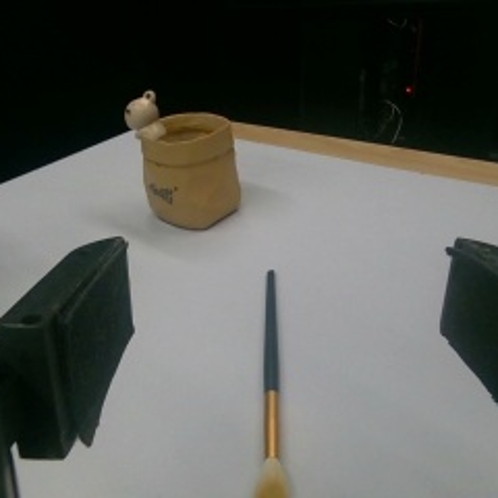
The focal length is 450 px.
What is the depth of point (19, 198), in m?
0.474
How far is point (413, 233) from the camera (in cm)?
33.4
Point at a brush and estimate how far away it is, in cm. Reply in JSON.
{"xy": [272, 467], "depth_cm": 18.5}
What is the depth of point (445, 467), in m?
0.184
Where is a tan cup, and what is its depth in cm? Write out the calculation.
Location: (189, 160)
Edges: (144, 178), (234, 165)
Span in pixels = sqrt((234 - 144)^2 + (178 - 165)^2) = 91 px
Real span ≈ 7.5 cm
Depth = focal length * real span / span in pixels = 450 * 7.5 / 91 = 37.1 cm
